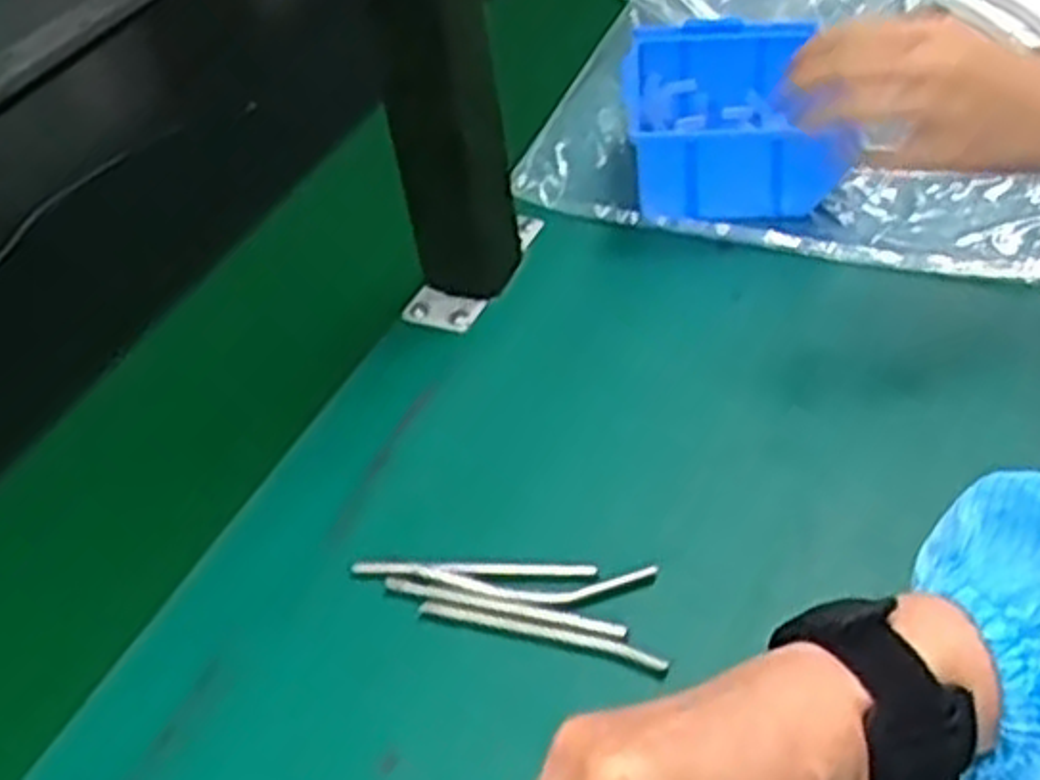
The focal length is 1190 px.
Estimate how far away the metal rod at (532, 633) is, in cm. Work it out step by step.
Opposite edges: (423, 603), (668, 667)
True size ≈ 10.4 cm
Apparent size = √((668 − 423)² + (667 − 603)²) = 253 px
Depth = focal length × true size / apparent size = 1190 × 10.4 / 253 = 48.9 cm
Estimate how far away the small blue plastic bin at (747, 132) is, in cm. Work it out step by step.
Opposite edges: (629, 137), (856, 138)
True size ≈ 14.1 cm
Apparent size = √((856 − 629)² + (138 − 137)²) = 227 px
Depth = focal length × true size / apparent size = 1190 × 14.1 / 227 = 73.9 cm
